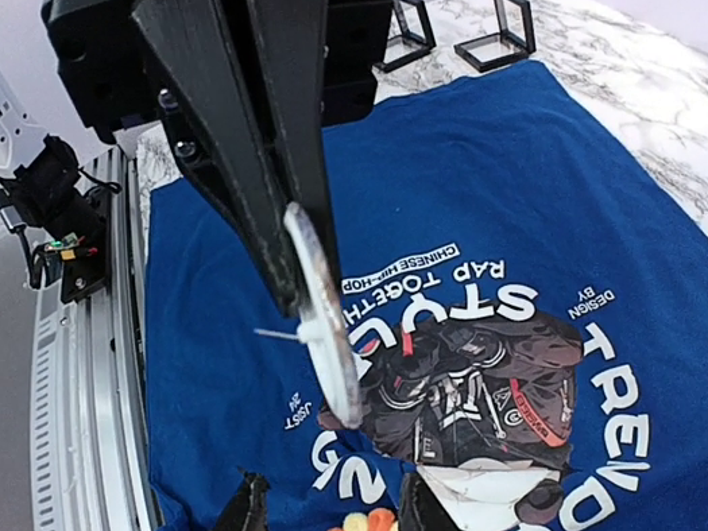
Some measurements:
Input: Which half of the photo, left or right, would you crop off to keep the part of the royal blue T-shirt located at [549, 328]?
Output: left
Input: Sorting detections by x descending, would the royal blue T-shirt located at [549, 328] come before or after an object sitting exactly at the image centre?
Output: before
